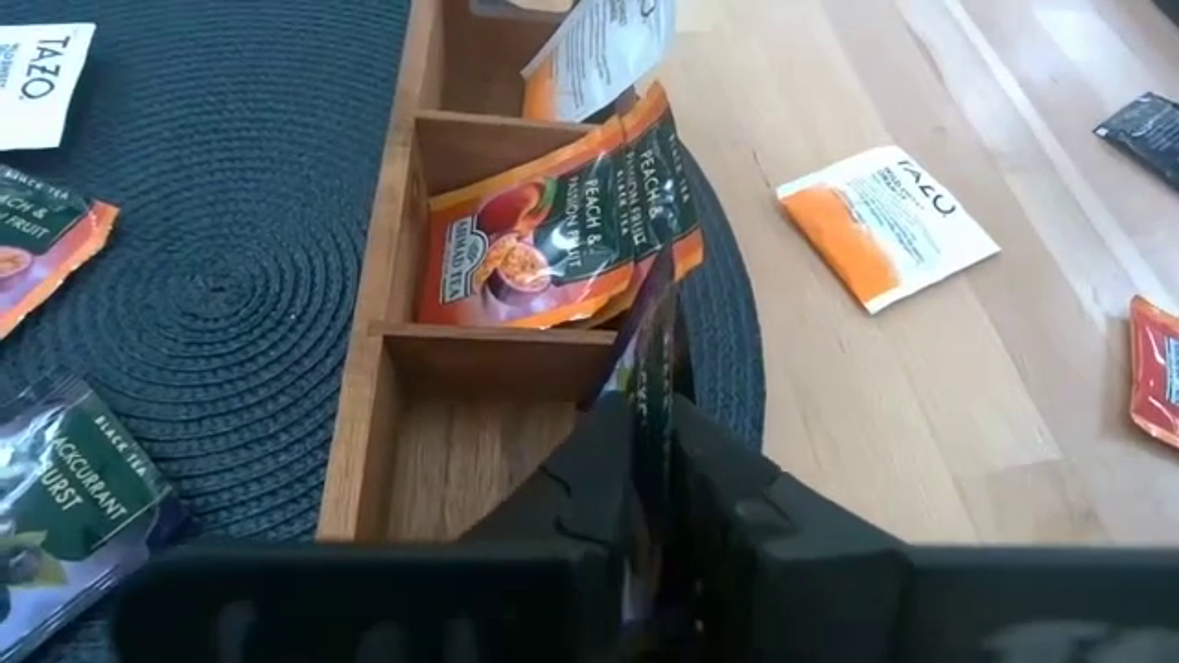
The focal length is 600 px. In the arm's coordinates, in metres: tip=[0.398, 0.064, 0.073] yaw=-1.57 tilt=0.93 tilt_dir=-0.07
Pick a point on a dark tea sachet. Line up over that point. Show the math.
Dark tea sachet: at (93, 512)
Spot straight below the gripper: (597, 536)
Error right in the picture ≈ -0.136 m
Error up in the picture ≈ 0.000 m
Picture right, in the arm's axes = (cos(yaw), sin(yaw)) = (cos(-1.57), sin(-1.57)) = (0.001, -1.000)
Picture up, in the arm's axes = (-sin(yaw), cos(yaw)) = (1.000, 0.001)
Move = error right × picture right + error up × picture up = -0.136 × (0.001, -1.000) + 0.000 × (1.000, 0.001) = (0.000, 0.136) m
Target = tip + move = (0.398, 0.064) + (0.000, 0.136) = (0.398, 0.200) m
Length of the move = √(0.000² + 0.136²) = 0.136 m
Already lined up (within 0.02 m)? 0.136 ≥ 0.02, so no
